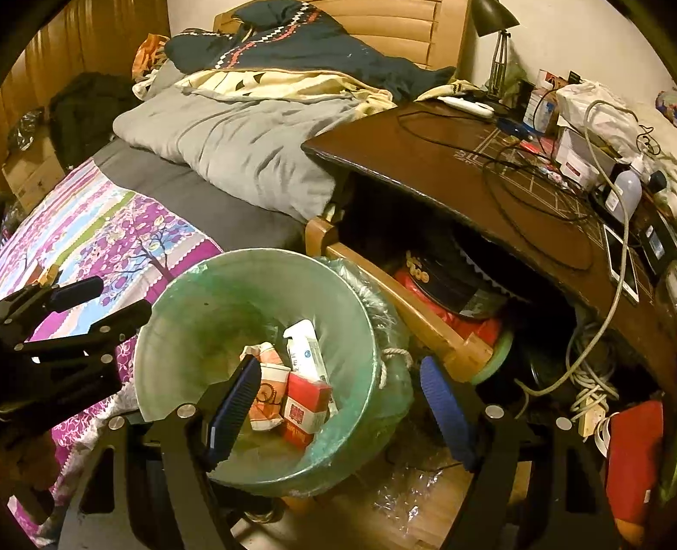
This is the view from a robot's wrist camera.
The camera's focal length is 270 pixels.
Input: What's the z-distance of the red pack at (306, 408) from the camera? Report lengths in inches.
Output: Close to 11.0 inches.
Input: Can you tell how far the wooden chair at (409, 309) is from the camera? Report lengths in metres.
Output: Roughly 0.263 metres from the viewpoint.
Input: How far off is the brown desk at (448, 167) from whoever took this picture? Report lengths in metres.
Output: Close to 0.324 metres.
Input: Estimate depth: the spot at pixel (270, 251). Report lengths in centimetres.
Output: Roughly 28.4 centimetres from the viewpoint.
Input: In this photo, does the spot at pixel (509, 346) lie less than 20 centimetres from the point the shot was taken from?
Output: No.
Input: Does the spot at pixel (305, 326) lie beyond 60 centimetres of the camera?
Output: No.
